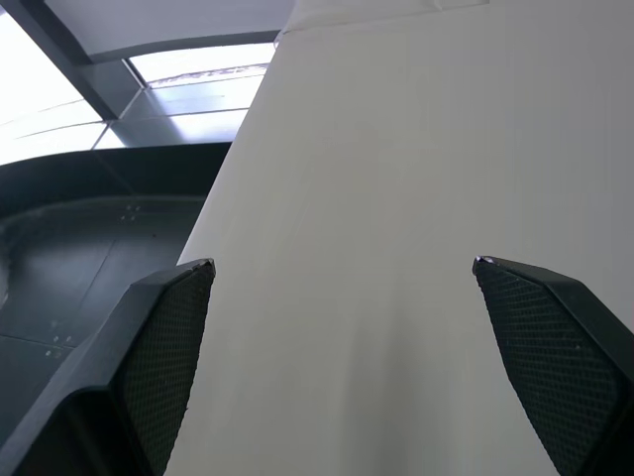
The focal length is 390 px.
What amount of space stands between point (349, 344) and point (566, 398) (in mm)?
146

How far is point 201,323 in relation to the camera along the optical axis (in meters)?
0.092

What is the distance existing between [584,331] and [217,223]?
0.262 meters

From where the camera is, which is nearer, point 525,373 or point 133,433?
point 133,433

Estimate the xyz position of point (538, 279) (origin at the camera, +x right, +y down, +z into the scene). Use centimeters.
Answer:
(4.4, 0.8, 7.5)

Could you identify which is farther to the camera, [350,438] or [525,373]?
[350,438]

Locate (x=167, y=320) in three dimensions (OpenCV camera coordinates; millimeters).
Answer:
(-27, 15, 72)

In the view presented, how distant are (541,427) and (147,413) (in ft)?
0.243

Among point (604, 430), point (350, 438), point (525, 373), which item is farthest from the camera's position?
point (350, 438)

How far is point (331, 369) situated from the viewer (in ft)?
0.662

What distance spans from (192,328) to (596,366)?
76 mm

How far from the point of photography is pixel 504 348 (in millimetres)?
90

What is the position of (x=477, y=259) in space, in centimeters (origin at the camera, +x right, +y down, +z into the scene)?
(4.3, 0.5, 10.1)

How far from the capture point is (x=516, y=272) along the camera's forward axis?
83mm

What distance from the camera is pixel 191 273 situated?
8.9 cm

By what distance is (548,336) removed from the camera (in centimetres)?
7.2

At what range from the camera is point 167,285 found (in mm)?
74

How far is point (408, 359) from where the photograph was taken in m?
0.190

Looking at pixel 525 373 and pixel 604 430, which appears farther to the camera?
pixel 525 373

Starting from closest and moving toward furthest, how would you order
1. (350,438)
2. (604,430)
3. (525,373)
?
1. (604,430)
2. (525,373)
3. (350,438)

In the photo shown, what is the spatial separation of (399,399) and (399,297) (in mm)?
57

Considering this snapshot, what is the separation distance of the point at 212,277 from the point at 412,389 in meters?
0.119

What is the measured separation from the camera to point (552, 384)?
7.1 cm
